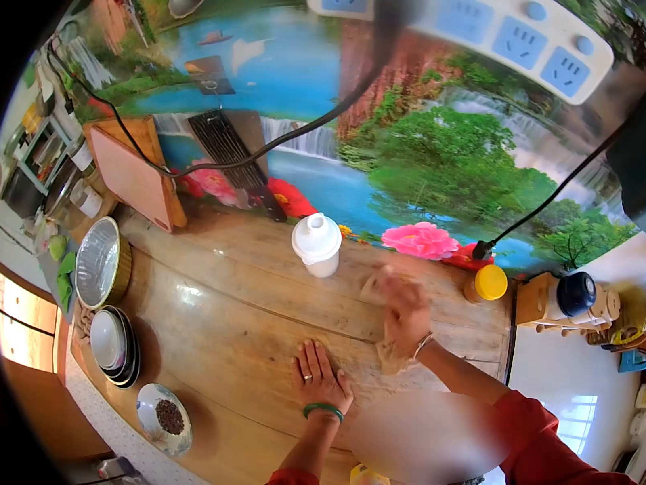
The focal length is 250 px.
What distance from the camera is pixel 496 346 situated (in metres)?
0.428

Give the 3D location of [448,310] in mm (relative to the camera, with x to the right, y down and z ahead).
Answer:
(269, 152, 477)

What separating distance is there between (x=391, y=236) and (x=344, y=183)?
16.9cm

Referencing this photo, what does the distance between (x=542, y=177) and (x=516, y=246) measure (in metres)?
0.196

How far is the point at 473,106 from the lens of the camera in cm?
17.8

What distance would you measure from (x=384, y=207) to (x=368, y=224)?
7.3 centimetres

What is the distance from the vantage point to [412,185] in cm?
32.4

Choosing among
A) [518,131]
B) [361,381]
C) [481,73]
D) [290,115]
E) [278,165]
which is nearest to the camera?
[481,73]

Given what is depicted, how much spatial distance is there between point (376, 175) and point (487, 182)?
154mm

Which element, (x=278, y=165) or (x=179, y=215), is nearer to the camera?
(x=278, y=165)

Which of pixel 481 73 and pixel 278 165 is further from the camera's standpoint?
pixel 278 165

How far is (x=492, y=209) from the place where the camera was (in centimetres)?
30.3

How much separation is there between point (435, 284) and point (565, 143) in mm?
411

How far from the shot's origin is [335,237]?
0.408 m

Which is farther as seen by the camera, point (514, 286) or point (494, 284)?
point (514, 286)

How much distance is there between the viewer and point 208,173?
50.1cm

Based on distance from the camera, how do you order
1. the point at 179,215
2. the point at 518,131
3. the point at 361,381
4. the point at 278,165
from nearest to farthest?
the point at 518,131
the point at 278,165
the point at 361,381
the point at 179,215

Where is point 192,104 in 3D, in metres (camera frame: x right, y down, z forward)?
(-0.215, -0.210, 0.306)

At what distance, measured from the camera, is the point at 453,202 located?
0.322 m

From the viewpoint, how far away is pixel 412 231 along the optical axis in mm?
438

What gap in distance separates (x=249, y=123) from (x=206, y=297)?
0.413 m

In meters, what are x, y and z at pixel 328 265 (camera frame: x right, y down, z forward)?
(0.010, 0.046, 0.502)

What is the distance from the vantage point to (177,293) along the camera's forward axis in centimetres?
54.8
